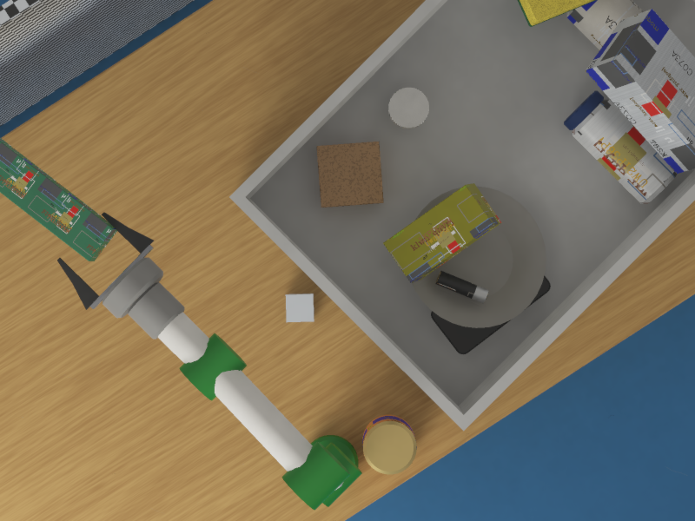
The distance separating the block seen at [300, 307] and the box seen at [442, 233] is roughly 0.2m.
